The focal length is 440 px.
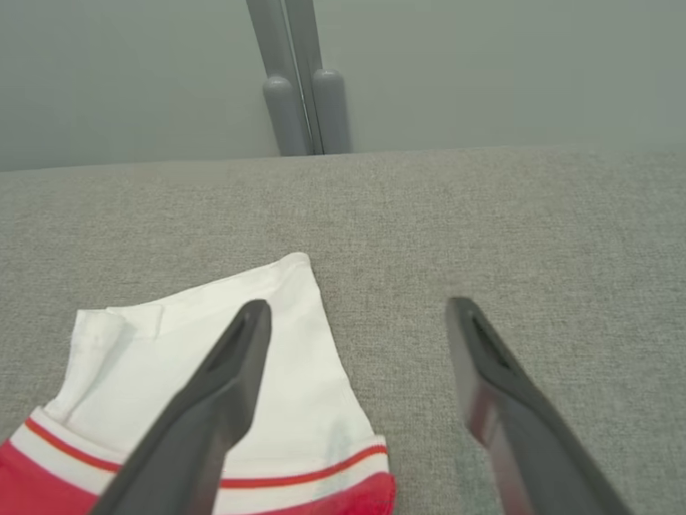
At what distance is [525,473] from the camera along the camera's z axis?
0.066m

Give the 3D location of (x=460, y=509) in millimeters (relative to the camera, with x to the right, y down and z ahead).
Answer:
(43, 93, 158)

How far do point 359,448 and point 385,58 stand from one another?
0.431m

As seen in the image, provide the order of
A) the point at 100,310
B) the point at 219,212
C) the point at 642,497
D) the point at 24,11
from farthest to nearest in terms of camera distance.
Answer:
the point at 24,11 > the point at 219,212 > the point at 100,310 > the point at 642,497

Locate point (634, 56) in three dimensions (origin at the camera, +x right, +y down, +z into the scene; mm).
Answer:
(313, -216, 475)

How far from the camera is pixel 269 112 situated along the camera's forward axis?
540 mm

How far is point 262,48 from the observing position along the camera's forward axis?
1.573 ft

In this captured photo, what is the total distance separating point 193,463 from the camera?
0.223ft

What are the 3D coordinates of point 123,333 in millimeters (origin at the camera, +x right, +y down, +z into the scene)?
(-107, 37, 212)

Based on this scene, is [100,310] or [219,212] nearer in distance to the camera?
[100,310]

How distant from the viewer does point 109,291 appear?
23.2 cm

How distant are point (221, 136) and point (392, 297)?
1.418 ft

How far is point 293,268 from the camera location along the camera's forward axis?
227 mm

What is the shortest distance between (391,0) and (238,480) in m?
0.444

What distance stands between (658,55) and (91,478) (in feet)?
2.020

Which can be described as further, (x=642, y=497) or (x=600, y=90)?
(x=600, y=90)

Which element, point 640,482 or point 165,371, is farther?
point 165,371

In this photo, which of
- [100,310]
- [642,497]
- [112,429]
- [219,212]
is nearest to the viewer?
[642,497]

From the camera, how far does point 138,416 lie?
18.6cm

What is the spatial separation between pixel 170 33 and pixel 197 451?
505 mm

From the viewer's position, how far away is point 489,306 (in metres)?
0.208

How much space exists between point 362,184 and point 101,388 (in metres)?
0.178

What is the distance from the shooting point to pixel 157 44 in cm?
47.8
